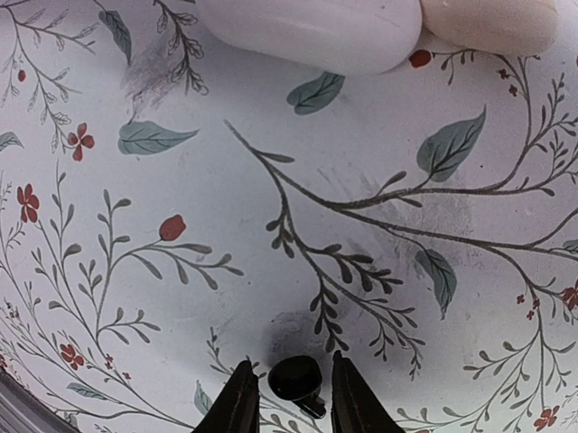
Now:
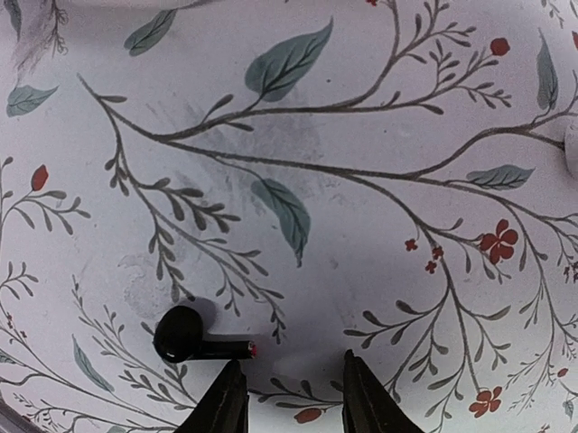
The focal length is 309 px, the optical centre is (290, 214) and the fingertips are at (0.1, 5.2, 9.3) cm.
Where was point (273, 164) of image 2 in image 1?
[435, 237]
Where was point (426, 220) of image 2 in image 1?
[533, 280]
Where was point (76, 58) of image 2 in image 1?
[221, 101]
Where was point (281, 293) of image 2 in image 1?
[424, 341]
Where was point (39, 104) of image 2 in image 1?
[170, 146]
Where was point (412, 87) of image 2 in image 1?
[537, 173]
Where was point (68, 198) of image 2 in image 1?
[214, 254]
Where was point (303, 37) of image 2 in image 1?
[464, 123]
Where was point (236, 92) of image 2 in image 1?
[408, 169]
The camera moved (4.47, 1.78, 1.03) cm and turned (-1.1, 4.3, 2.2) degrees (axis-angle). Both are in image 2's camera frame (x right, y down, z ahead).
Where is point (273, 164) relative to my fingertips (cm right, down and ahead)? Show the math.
In image 1: (435, 237)
Lens distortion: too large to triangulate
Depth: about 8.5 cm
Right of the camera = (x - centre x) * depth / focal length = (273 - 290) * 8.5 / 309 = -0.5 cm
Down from the camera = (y - centre y) * depth / focal length = (164 - 214) * 8.5 / 309 = -1.4 cm
Offset = (right, down, depth) - fingertips = (-0.5, -1.4, 8.5) - (0.1, 5.2, 9.3) = (-0.6, -6.6, -0.8) cm
Would closing now pinch that exact spot? no
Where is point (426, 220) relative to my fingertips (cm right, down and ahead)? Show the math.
In image 1: (533, 280)
Lens distortion: too large to triangulate
Depth: about 8.6 cm
Right of the camera: about 4.1 cm
Down from the camera: about 0.2 cm
Offset = (right, down, depth) - fingertips = (4.1, 0.2, 8.6) - (0.1, 5.2, 9.3) = (4.0, -5.0, -0.7) cm
Would closing now pinch that exact spot? no
